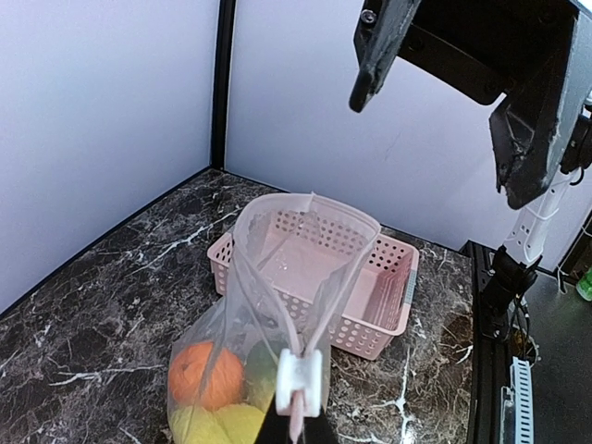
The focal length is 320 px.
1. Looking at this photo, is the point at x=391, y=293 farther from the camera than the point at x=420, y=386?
Yes.
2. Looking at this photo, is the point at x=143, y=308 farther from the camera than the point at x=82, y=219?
No.
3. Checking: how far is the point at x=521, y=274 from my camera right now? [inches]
16.4
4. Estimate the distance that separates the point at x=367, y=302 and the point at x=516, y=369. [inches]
12.0
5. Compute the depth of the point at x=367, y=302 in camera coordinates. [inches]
20.3
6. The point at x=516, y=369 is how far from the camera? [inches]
16.0
